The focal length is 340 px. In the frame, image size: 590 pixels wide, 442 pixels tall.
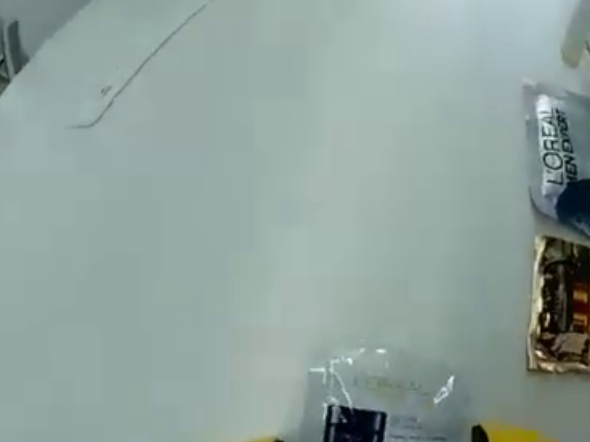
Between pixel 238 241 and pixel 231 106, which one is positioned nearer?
pixel 238 241

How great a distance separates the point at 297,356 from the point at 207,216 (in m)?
0.085

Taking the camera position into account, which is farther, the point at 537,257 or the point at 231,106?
the point at 231,106

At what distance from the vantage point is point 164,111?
0.232 metres

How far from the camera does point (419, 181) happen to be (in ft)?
0.512

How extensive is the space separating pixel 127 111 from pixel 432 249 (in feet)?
0.828

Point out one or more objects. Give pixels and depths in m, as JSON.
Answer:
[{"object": "desk", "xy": [246, 149], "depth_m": 0.190}]

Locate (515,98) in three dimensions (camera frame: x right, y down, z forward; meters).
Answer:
(0.131, -0.084, 0.172)

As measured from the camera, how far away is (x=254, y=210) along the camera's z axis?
0.169 m

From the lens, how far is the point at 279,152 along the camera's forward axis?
0.601 ft

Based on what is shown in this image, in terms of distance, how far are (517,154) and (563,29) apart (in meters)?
0.208

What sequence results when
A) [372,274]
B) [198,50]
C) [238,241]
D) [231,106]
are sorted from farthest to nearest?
1. [198,50]
2. [231,106]
3. [238,241]
4. [372,274]

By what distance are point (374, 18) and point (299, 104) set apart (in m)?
0.120

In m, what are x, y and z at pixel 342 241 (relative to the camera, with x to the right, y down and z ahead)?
(0.021, 0.009, 0.150)

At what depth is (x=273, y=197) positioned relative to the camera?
0.557ft

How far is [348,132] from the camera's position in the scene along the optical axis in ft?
0.591

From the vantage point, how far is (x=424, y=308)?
0.128 m

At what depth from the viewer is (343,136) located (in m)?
0.179
